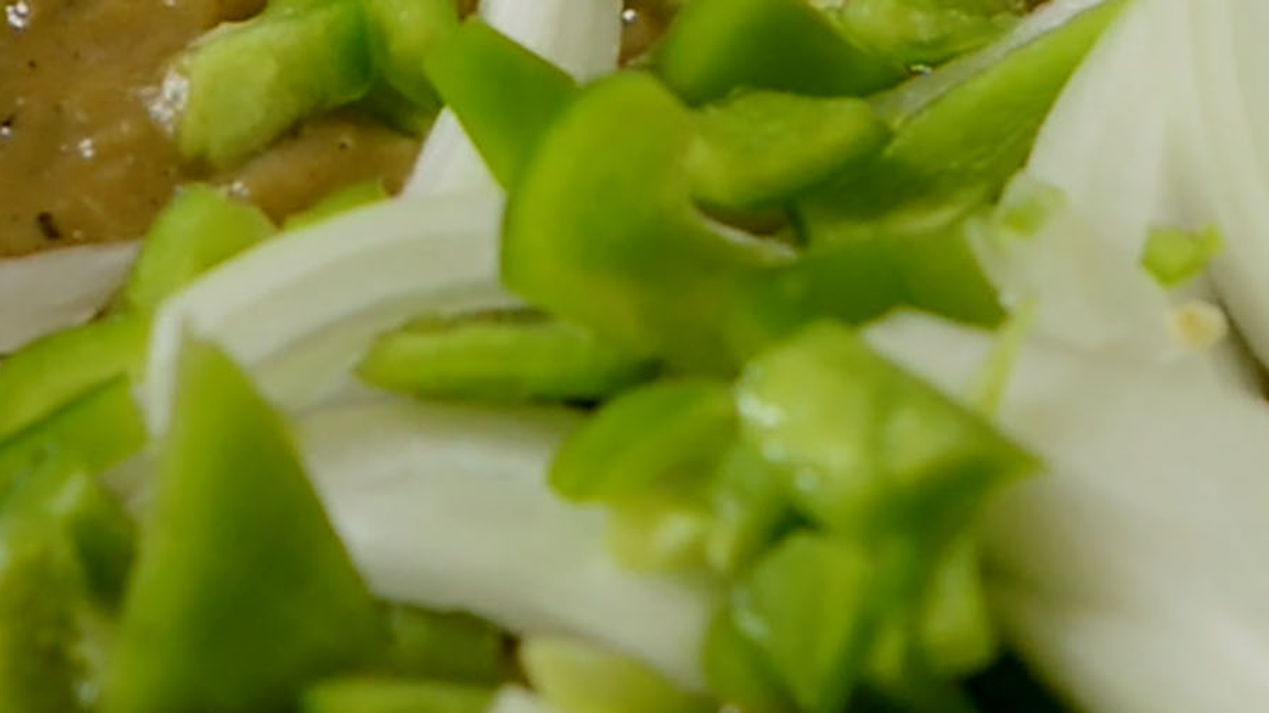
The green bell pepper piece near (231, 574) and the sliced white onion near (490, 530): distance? 2.4 centimetres
